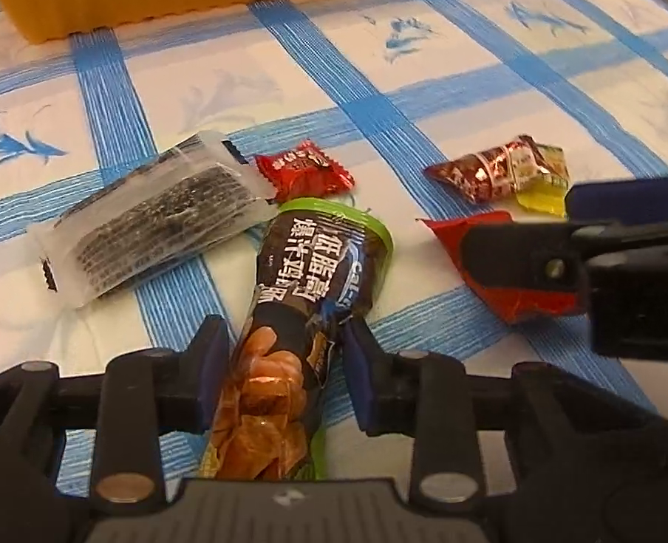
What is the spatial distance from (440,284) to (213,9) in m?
0.230

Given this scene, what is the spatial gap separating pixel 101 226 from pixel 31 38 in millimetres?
182

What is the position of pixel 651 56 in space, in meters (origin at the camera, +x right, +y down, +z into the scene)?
(0.235, -0.146, 0.331)

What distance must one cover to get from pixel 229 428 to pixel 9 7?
0.262 meters

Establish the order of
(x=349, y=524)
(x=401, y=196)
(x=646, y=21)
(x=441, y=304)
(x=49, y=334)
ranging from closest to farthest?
(x=349, y=524), (x=49, y=334), (x=441, y=304), (x=401, y=196), (x=646, y=21)

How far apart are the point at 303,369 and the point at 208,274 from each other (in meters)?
0.069

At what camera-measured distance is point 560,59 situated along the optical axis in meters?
0.312

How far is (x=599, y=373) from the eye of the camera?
182 millimetres

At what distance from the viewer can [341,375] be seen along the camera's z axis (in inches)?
6.60

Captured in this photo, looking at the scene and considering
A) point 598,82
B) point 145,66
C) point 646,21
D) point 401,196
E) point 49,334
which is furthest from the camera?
point 646,21

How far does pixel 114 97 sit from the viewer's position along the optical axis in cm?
25.4

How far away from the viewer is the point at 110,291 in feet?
0.612

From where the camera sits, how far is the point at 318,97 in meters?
0.265

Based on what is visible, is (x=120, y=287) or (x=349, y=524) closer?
(x=349, y=524)

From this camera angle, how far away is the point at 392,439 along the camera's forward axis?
6.51 inches

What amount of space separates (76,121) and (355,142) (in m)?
0.136

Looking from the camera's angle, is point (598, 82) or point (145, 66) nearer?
point (145, 66)

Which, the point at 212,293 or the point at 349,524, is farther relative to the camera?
the point at 212,293

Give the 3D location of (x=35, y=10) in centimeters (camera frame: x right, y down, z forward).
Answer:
(-16.8, -14.4, 25.3)

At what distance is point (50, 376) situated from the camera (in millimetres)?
88

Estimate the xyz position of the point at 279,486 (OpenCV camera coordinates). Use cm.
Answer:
(-0.6, 2.7, 6.5)

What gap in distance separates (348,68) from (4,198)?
0.187m

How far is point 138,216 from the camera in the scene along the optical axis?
7.13 inches
